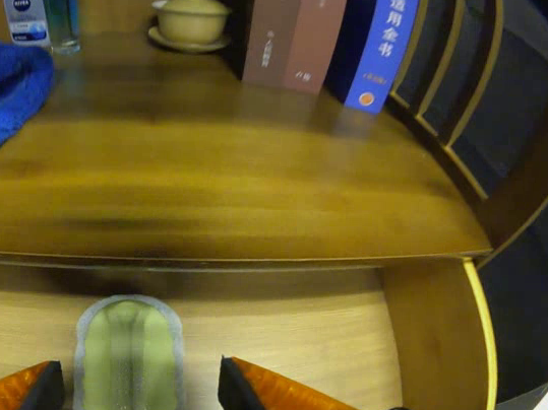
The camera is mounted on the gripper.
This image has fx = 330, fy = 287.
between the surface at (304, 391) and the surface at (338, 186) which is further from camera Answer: The surface at (338, 186).
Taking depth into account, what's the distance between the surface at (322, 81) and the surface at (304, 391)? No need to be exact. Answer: Approx. 0.27 metres.
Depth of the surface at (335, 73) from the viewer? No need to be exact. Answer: Approx. 0.29 metres.
